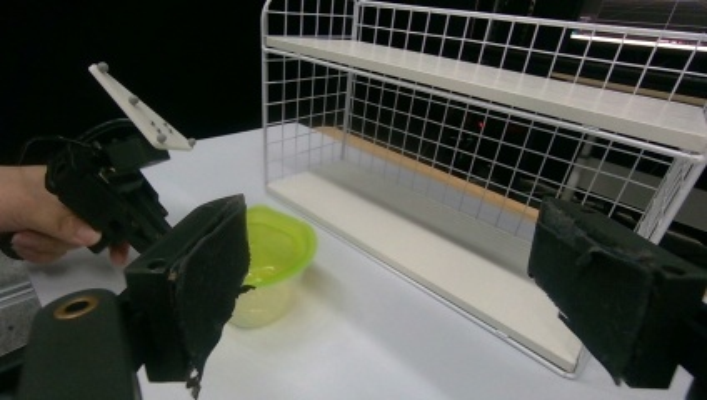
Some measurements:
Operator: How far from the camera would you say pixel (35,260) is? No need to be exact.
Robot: About 29 cm
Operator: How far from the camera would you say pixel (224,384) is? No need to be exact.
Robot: About 25 cm
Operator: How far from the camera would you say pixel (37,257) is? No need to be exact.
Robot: About 29 cm
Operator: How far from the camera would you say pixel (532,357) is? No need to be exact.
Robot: About 30 cm
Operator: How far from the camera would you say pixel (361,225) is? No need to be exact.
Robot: About 43 cm
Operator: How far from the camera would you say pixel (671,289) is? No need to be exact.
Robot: About 6 cm
